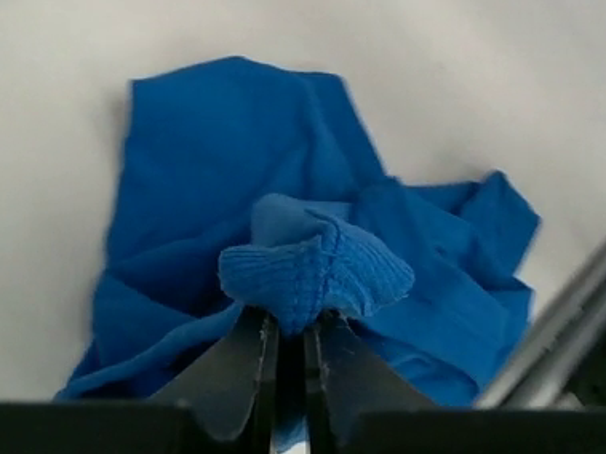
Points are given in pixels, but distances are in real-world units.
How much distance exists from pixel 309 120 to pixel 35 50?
0.164m

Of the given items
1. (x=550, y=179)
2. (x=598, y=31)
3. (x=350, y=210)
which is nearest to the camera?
(x=350, y=210)

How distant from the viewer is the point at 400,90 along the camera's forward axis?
0.453 metres

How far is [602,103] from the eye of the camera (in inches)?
21.05

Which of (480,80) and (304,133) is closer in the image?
(304,133)

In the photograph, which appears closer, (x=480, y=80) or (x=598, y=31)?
(x=480, y=80)

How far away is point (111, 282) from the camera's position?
0.305 metres

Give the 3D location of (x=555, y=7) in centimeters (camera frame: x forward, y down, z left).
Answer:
(54.9, -19.6, -22.5)

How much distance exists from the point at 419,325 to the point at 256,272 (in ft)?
0.729

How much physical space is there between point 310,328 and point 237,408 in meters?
0.040

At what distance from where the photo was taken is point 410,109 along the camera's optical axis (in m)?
0.451

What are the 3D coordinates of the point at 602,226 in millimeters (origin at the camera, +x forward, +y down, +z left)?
(491, -1, -237)

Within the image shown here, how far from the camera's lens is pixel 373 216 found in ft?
1.172

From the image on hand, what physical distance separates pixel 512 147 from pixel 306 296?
401 mm

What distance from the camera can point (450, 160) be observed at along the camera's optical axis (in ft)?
1.480

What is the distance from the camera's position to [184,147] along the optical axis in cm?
35.2

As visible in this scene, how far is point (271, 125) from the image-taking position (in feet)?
1.203
